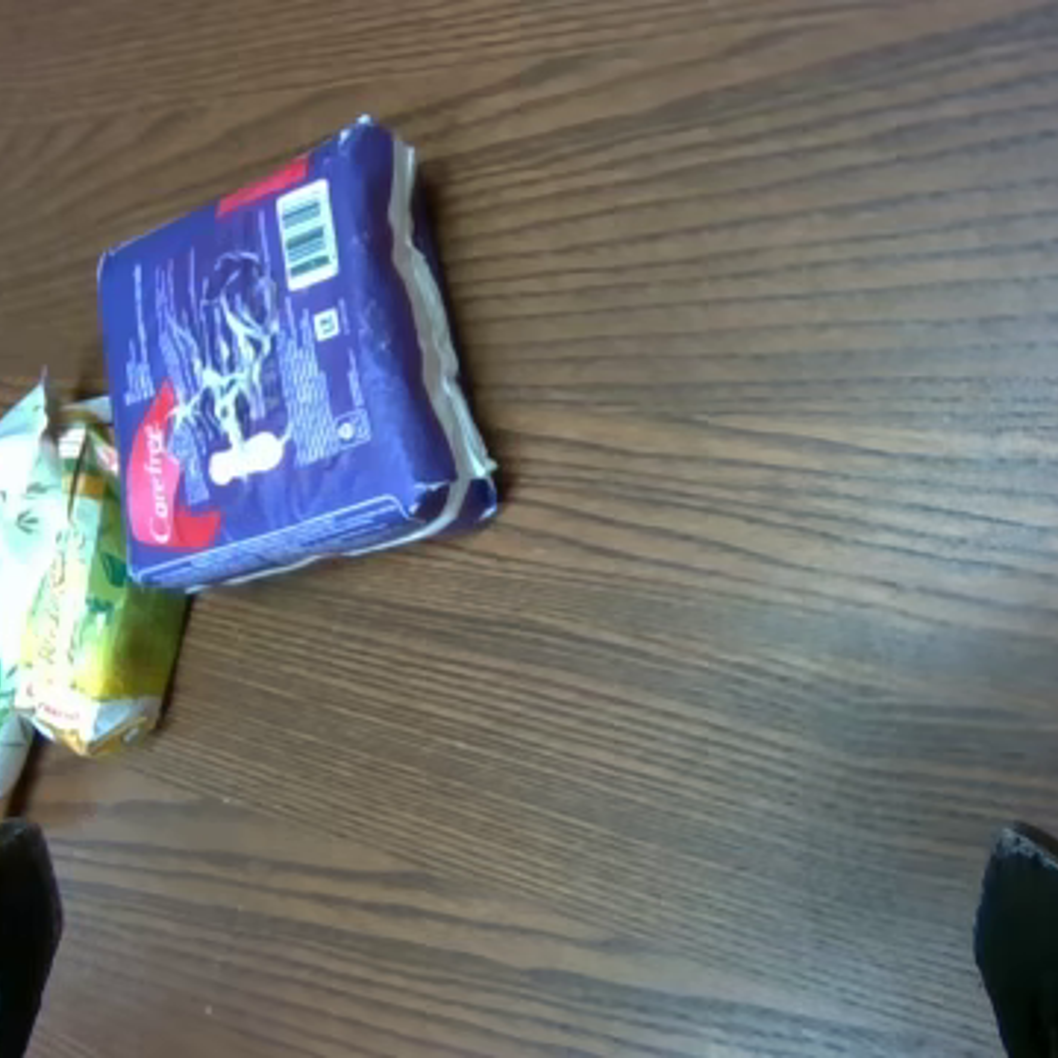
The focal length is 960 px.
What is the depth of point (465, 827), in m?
0.32
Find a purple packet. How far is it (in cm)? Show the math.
Pixel: (295, 427)
Opposite edges: (229, 195), (321, 557)
Size in pixels = √((321 − 229)² + (557 − 195)²) = 374 px
True size ≈ 12.3 cm
Distance from the camera = focal length × true size / size in pixels = 960 × 12.3 / 374 = 31.6 cm
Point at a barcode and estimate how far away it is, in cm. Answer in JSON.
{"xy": [307, 236], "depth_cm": 29.6}
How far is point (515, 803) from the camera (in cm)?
31.6
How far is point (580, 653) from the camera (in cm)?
30.8
